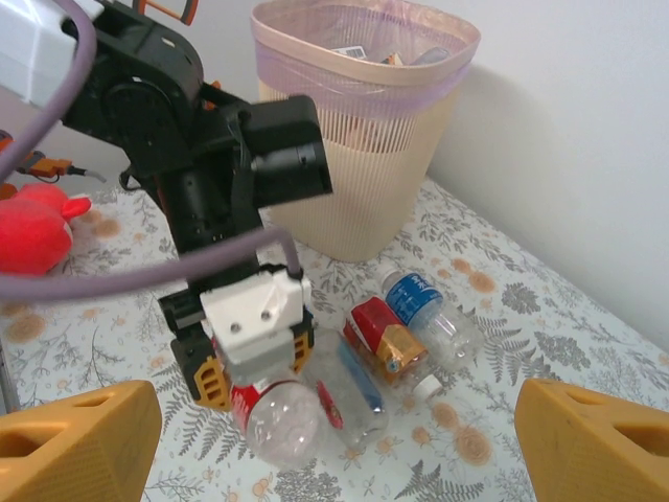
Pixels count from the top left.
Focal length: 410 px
What depth would a depth sensor at the camera report for the red-and-gold-label bottle at (386, 345)?
46.0 cm

Guess how far the point at (283, 160) is from the lens.
27.4 cm

distance from camera to the point at (338, 258)?
61.9 cm

I need to know: is the point at (529, 435) over 20 cm from the camera?
No

Distance of the point at (571, 252) from the lens?
68.3 cm

I want the one farther from the camera, the point at (508, 355) or the point at (232, 331).
The point at (508, 355)

